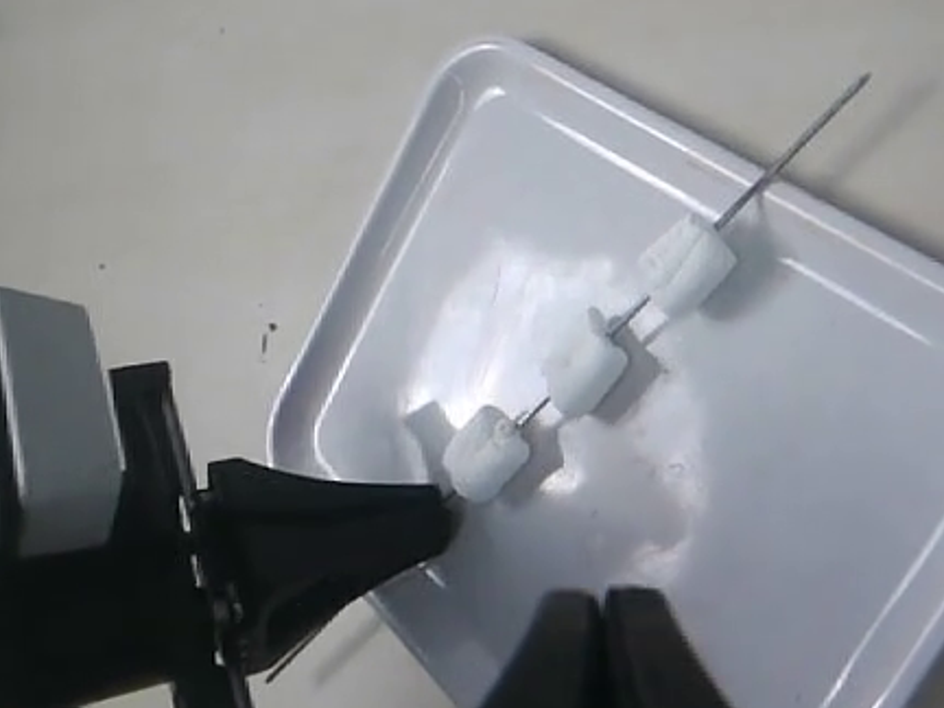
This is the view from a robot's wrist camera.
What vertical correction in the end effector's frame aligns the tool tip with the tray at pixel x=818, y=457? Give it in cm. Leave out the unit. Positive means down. 5.3
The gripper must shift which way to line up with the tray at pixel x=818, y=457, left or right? right
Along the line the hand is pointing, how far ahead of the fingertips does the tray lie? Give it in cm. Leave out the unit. 17.1
